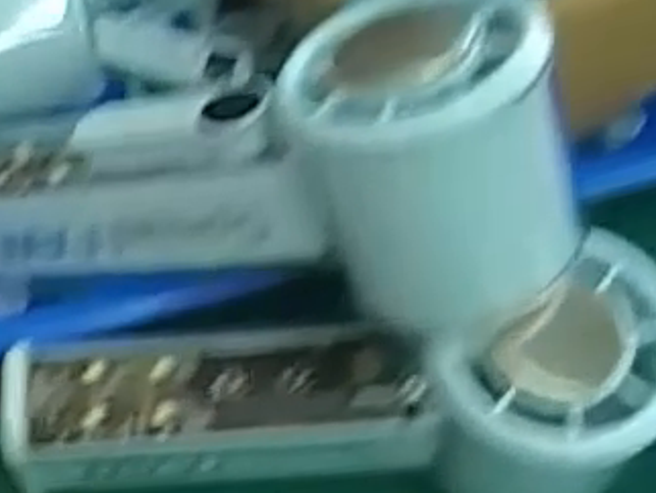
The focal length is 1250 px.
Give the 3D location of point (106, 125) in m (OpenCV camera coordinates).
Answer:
(-0.051, -0.028, 0.288)

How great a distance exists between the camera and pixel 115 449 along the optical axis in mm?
286

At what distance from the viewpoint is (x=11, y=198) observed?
297 mm

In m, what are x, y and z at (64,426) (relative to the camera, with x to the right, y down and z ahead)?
(-0.061, 0.042, 0.283)

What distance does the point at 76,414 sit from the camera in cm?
28.4

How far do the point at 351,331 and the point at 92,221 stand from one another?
67mm

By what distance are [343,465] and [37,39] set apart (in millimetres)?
130

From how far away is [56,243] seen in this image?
302 mm

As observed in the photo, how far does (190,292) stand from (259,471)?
48 millimetres

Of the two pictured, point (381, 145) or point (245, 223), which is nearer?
point (381, 145)

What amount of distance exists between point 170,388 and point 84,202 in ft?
0.16

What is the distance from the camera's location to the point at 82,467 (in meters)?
0.29

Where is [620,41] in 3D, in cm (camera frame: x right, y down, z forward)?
(6.9, -4.9, 30.7)

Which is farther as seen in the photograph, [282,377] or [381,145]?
[282,377]

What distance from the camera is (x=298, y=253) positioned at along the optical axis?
288 mm

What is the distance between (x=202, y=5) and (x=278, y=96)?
0.12 meters

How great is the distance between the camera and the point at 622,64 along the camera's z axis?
0.32 metres

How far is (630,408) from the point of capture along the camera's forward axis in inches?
10.79

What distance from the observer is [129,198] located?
0.947 ft

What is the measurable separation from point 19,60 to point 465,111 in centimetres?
12.6
